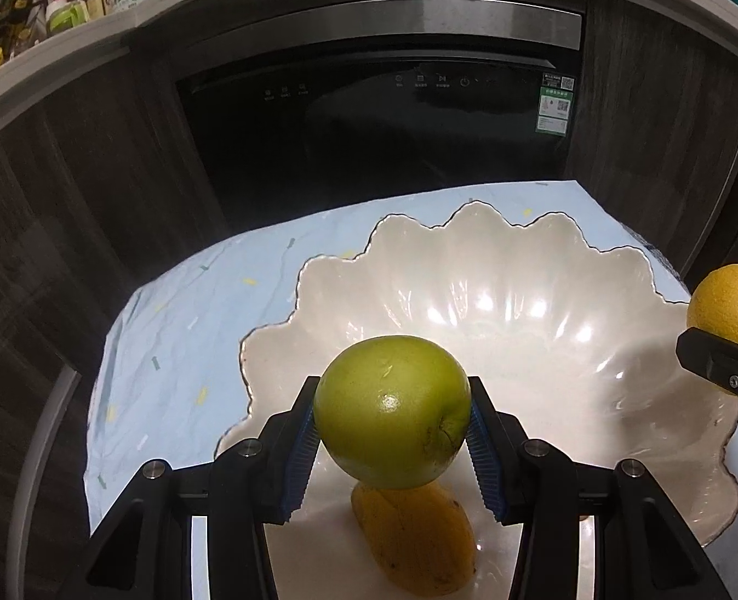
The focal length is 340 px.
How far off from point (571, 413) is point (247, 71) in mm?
538

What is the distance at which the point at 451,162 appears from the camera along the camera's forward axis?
17.19 inches

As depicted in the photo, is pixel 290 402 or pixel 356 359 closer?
pixel 356 359

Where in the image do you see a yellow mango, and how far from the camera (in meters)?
(418, 542), 0.118 meters

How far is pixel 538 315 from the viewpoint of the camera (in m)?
0.217

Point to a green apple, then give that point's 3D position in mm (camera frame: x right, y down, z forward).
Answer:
[390,413], at (5, 28, 79)

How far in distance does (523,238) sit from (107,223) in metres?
0.532

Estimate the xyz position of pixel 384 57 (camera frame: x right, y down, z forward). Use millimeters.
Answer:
(14, -300, 339)

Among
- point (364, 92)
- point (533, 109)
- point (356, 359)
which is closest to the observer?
point (356, 359)

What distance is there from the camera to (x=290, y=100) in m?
0.407

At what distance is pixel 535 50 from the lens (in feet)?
0.920

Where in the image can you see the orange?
(735, 312)

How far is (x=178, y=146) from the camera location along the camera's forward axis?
1.577 ft

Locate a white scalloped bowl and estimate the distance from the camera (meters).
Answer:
(533, 282), 0.219 meters

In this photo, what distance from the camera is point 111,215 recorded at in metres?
0.386

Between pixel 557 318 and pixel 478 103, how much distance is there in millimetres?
302

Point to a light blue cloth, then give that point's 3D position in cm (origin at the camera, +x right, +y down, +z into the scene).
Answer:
(176,341), at (-16.7, 3.6, 25.7)

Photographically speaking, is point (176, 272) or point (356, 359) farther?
point (176, 272)

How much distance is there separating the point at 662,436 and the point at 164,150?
715 mm

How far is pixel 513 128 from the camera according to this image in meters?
0.370

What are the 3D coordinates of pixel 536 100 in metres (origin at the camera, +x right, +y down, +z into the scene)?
(0.205, -0.252, 0.330)

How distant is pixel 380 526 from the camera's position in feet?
0.423
